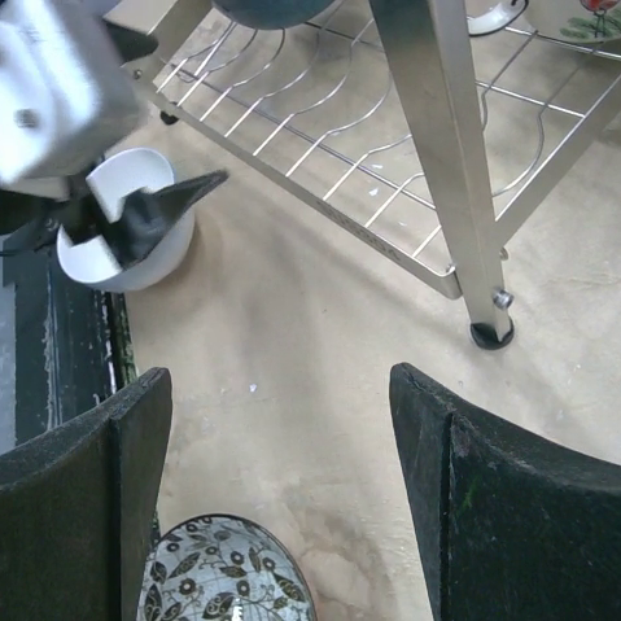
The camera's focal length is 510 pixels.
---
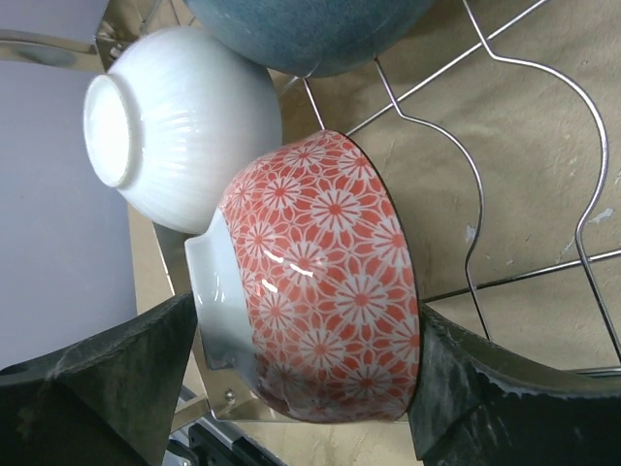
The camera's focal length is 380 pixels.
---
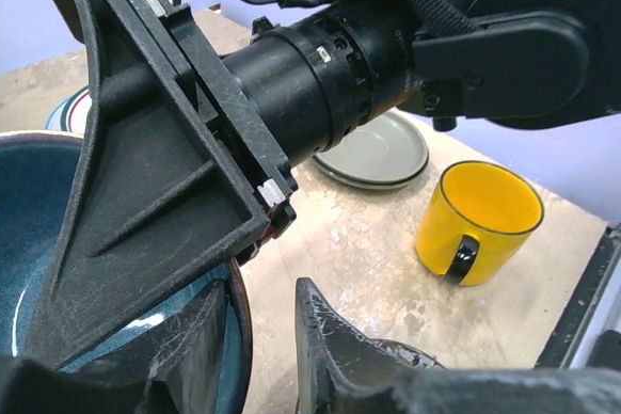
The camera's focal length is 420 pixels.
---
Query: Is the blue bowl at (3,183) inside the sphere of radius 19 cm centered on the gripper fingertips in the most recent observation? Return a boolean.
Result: True
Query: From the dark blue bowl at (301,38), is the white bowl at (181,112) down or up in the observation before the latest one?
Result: Down
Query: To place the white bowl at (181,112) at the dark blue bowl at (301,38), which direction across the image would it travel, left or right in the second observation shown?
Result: Right
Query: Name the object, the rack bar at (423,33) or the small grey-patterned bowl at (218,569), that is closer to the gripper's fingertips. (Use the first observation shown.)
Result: The rack bar
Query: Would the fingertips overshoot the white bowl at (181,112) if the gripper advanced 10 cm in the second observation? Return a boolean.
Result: True
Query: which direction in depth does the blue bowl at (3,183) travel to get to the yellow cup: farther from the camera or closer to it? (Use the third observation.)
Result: Farther
